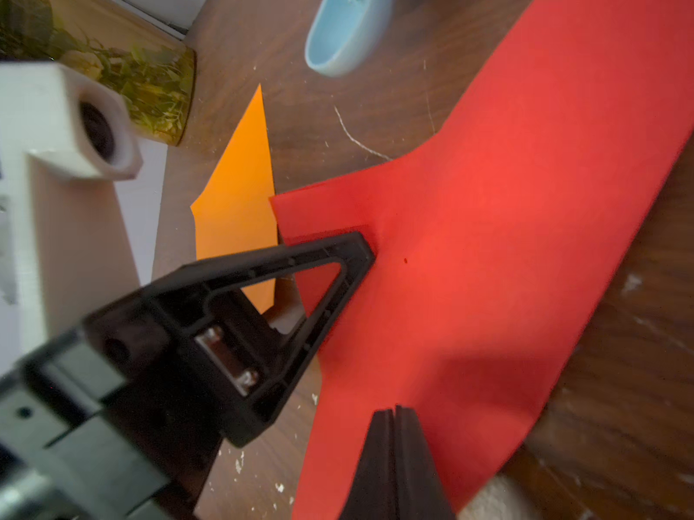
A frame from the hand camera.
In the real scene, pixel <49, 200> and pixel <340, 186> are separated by 9 cm, point to point.
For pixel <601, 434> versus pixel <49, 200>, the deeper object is pixel <49, 200>.
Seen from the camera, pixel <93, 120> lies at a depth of 12 cm.
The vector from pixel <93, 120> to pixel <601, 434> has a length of 19 cm.
